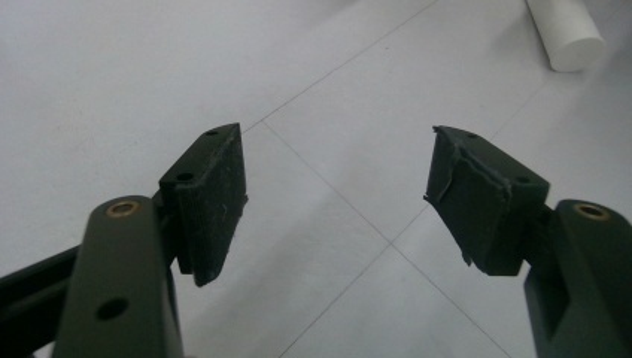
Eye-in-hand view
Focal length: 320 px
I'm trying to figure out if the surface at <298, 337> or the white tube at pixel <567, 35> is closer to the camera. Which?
the surface at <298, 337>
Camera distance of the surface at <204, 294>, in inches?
5.2 in
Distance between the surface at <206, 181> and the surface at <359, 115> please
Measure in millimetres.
118 mm
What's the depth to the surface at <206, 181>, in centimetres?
7.8 cm
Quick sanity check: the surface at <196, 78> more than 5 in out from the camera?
yep
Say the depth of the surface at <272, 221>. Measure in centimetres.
14.9 cm
